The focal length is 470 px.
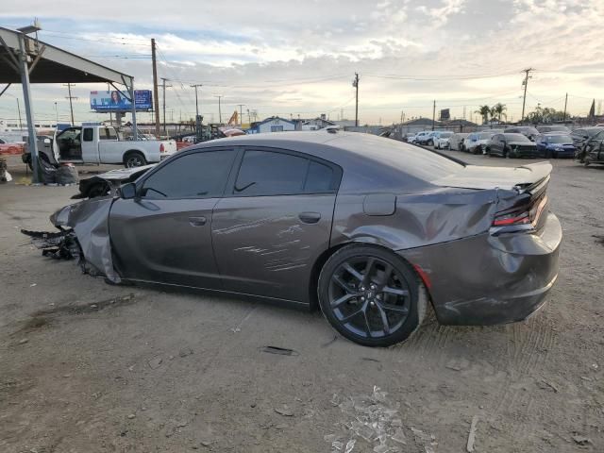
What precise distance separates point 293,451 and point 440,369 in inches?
47.9

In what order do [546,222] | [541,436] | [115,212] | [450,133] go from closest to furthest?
[541,436] → [546,222] → [115,212] → [450,133]

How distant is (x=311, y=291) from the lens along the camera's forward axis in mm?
3604

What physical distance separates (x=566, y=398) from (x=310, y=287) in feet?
5.87

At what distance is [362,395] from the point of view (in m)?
2.83

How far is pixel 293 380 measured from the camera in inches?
119

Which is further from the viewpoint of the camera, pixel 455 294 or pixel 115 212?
pixel 115 212

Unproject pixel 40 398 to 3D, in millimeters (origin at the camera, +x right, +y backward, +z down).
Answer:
(-1618, -2893, 1064)

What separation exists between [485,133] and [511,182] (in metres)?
29.5

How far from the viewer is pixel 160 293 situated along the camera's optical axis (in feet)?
15.0

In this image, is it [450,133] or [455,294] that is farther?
[450,133]

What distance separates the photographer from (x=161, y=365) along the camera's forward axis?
3.25m

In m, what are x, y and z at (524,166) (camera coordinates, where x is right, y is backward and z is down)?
(2.05, -4.31, -0.55)

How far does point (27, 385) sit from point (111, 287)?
1822mm

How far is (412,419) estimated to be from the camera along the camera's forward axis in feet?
8.55

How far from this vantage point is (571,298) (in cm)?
418

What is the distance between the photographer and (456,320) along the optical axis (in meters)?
3.14

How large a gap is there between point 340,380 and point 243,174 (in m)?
1.81

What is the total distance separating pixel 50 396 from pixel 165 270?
1.50 metres

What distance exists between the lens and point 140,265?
4.38 m

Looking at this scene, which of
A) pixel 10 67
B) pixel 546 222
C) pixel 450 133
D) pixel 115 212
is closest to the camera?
pixel 546 222

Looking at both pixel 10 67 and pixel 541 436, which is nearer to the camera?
pixel 541 436

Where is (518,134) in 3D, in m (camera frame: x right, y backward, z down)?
(12.14, -26.25, -5.16)
